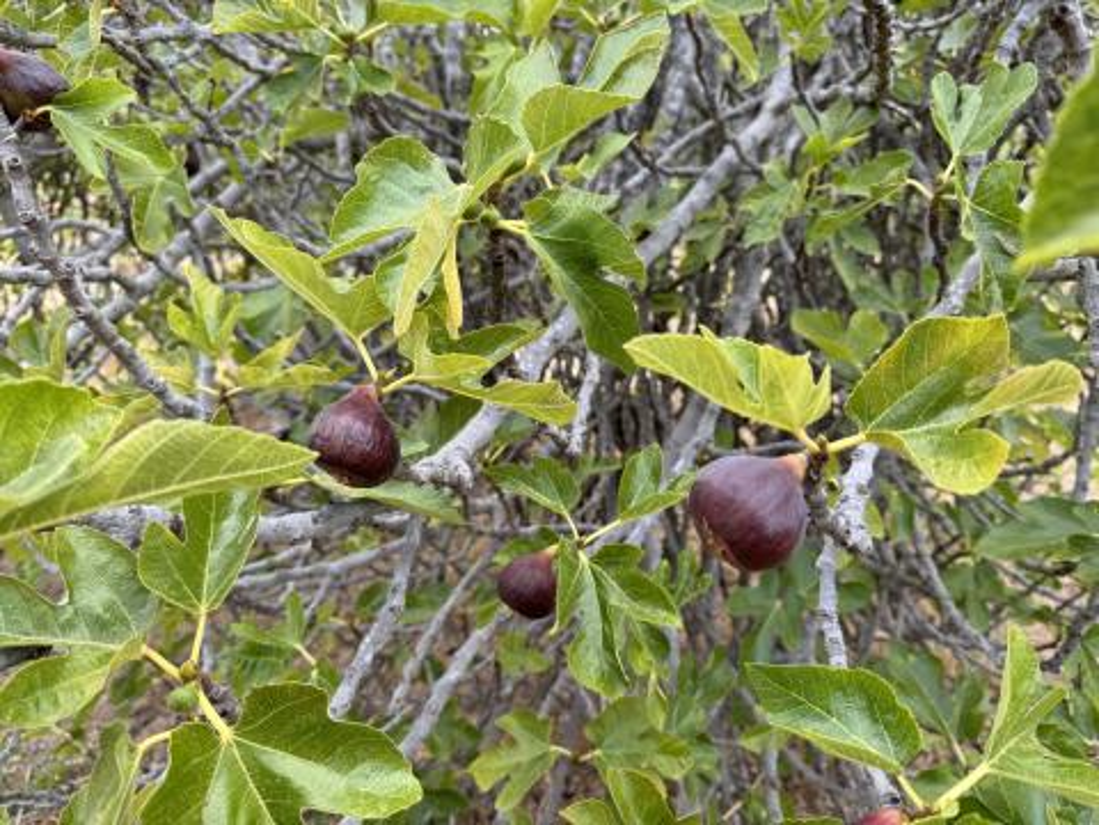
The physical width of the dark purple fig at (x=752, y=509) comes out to 4.5 centimeters.
